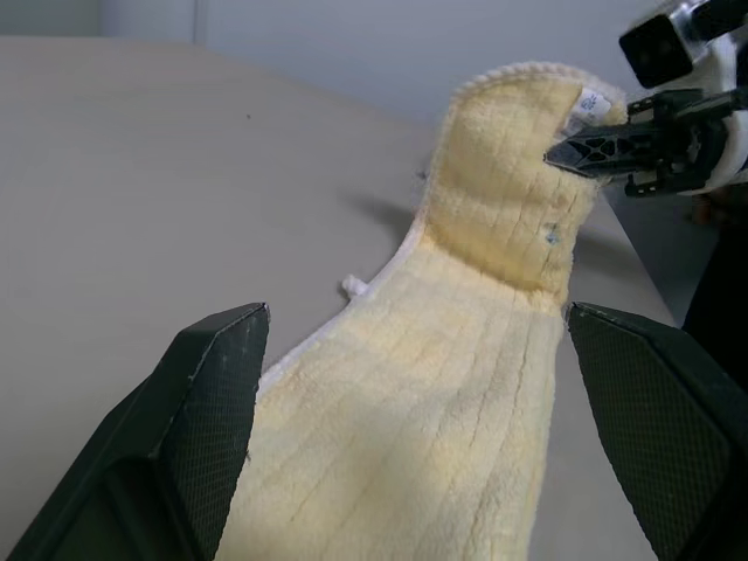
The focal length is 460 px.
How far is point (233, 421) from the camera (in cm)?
8.0
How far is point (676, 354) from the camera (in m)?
0.07
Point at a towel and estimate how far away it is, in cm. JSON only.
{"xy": [399, 443], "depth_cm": 16.9}
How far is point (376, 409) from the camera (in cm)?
18.1
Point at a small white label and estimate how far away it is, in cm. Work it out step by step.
Location: (590, 108)
Opposite edges: (571, 108), (599, 124)
Size in pixels = sqrt((599 - 571)**2 + (124 - 108)**2) = 32 px
Physical size ~ 1.9 cm
Depth = focal length * physical size / size in pixels = 460 * 1.9 / 32 = 27.3 cm
